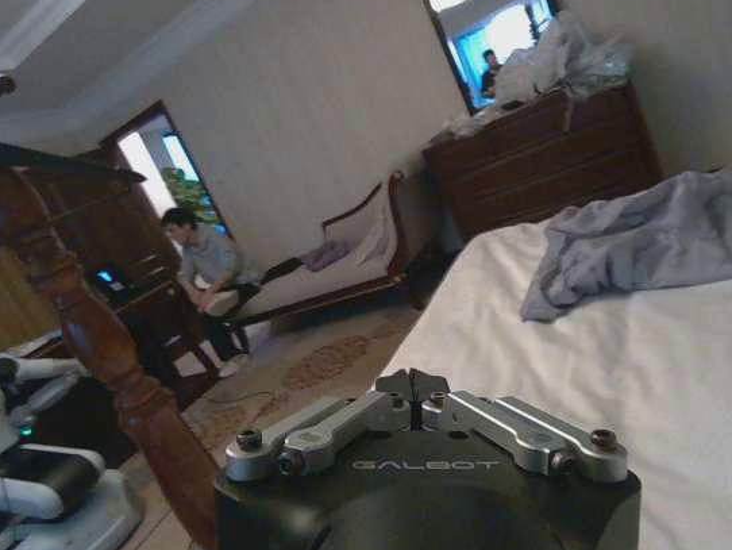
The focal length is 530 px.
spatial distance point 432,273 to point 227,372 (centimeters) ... 153.9
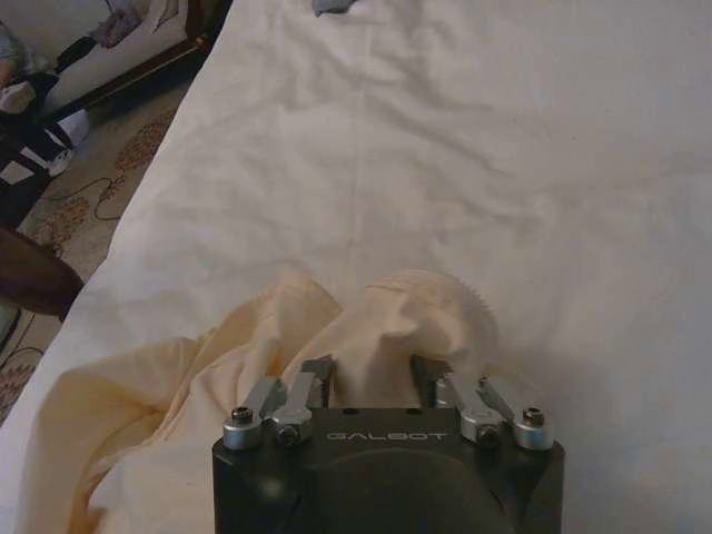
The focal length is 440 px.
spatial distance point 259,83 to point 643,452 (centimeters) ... 67.3
